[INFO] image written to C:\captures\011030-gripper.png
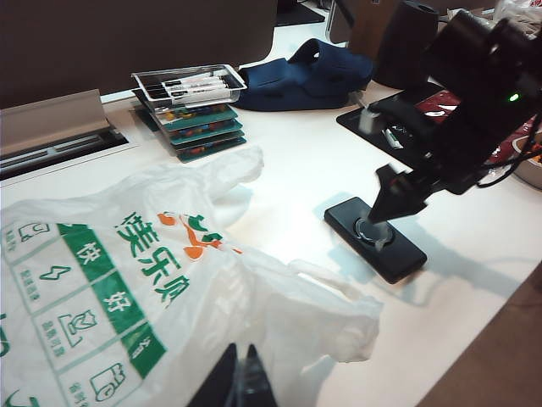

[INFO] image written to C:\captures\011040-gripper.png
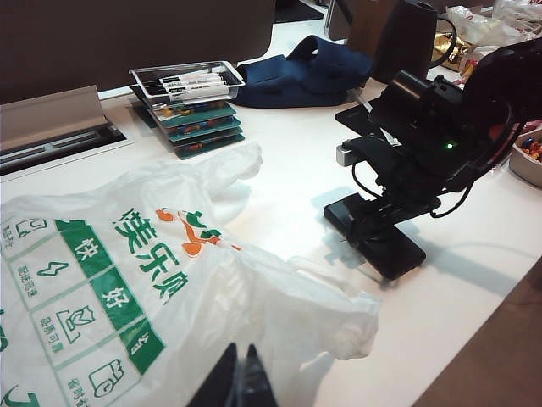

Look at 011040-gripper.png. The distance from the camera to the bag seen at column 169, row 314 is 0.263 m.
